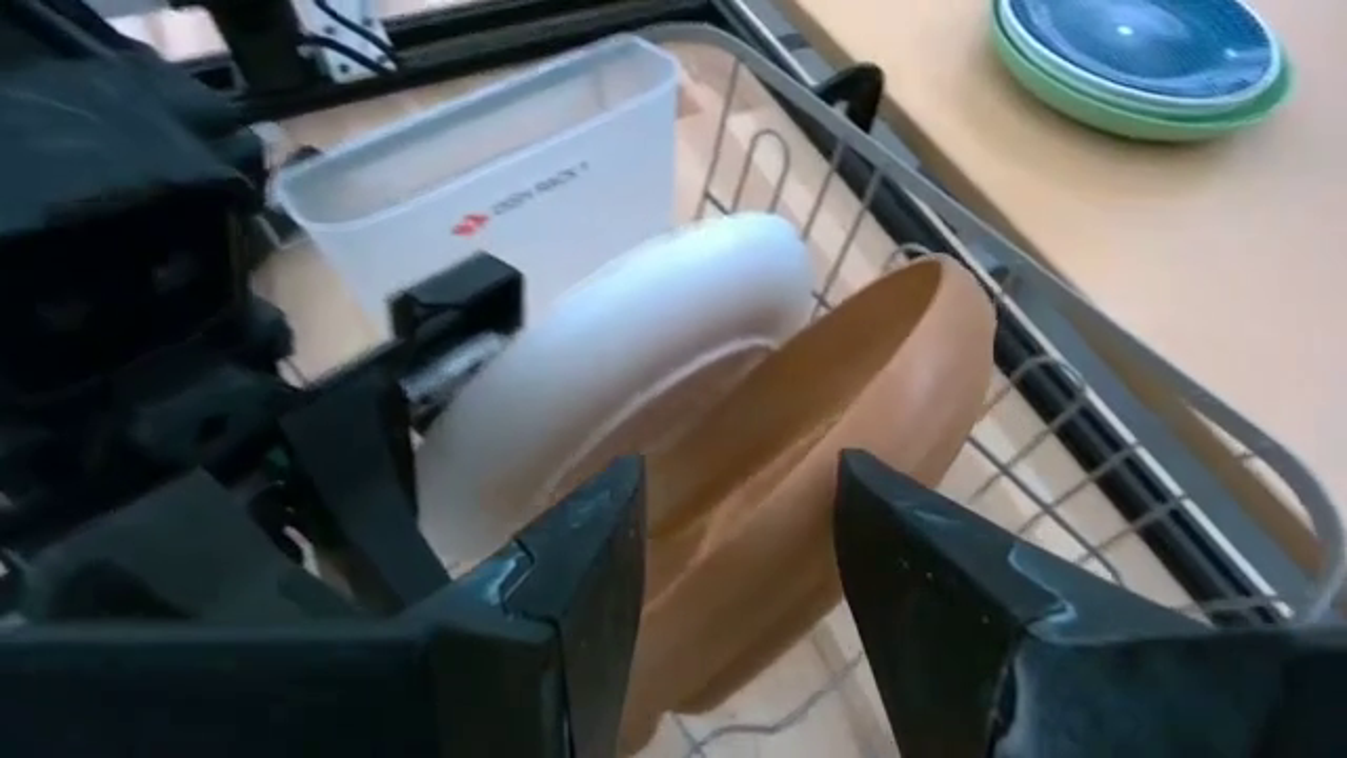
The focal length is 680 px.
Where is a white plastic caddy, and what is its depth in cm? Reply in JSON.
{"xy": [506, 158], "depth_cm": 30.0}
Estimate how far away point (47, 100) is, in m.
0.123
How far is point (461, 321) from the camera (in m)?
0.203
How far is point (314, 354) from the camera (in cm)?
41.9
